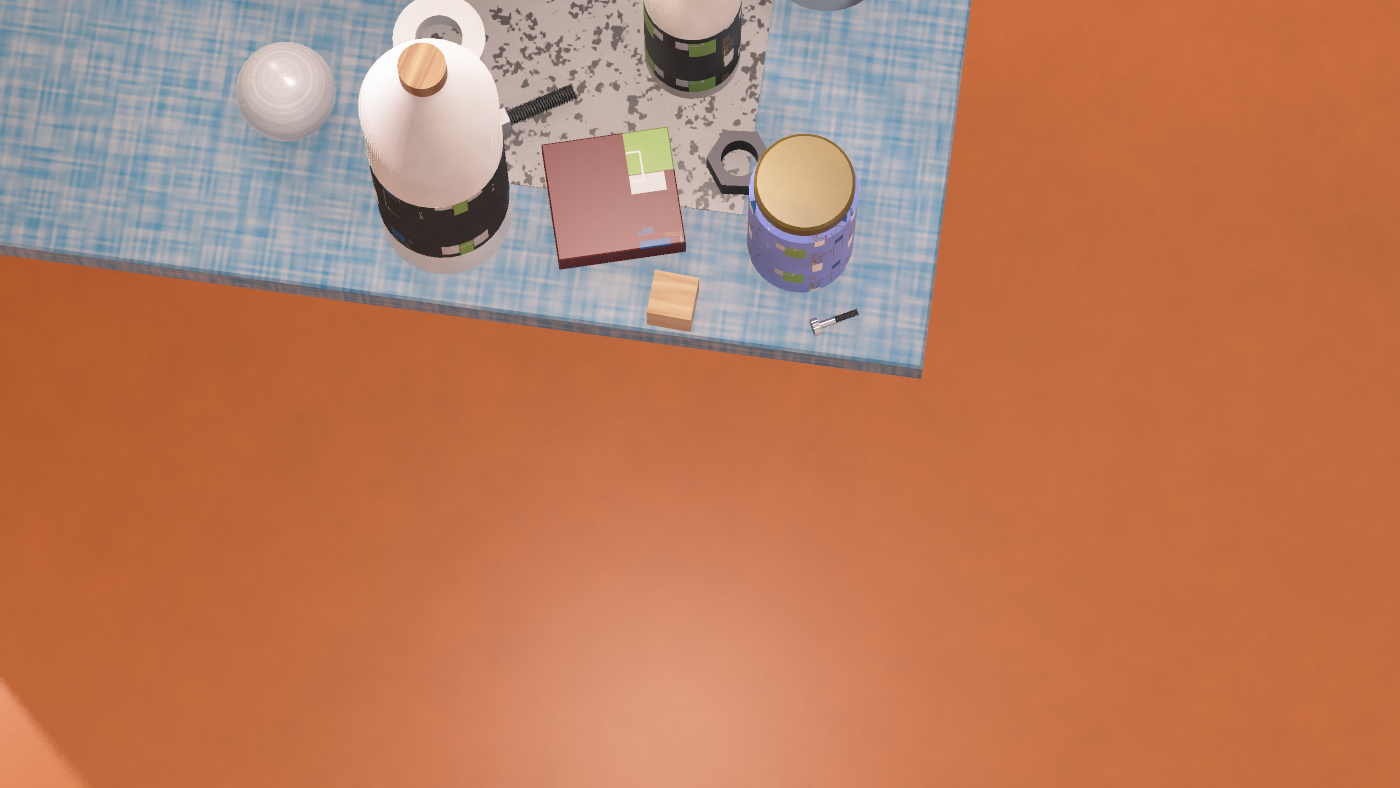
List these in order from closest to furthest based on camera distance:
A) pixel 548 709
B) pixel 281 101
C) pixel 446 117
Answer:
pixel 446 117 < pixel 281 101 < pixel 548 709

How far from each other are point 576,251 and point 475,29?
0.171 meters

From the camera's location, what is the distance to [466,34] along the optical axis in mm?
3294

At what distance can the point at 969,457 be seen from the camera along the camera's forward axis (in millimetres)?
4172

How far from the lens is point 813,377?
13.746 ft

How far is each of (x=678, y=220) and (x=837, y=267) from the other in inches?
4.40

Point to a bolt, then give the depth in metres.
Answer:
[830, 321], 3.257 metres

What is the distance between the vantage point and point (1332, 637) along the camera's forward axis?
4.134 m

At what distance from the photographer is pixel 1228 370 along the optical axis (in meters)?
4.192

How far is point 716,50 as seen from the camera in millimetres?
3216

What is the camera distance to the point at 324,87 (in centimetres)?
325.1

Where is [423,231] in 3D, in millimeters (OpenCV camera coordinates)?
(-180, -106, 3177)

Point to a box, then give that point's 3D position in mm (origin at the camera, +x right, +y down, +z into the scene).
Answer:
(613, 198), at (-58, -130, 3262)

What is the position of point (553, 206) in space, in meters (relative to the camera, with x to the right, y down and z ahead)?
(-0.098, -0.125, 3.260)

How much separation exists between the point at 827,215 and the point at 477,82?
0.829ft

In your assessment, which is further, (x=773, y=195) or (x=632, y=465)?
(x=632, y=465)

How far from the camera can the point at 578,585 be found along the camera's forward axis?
4.144 m

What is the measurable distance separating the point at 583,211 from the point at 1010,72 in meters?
1.070

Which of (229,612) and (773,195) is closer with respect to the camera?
(773,195)
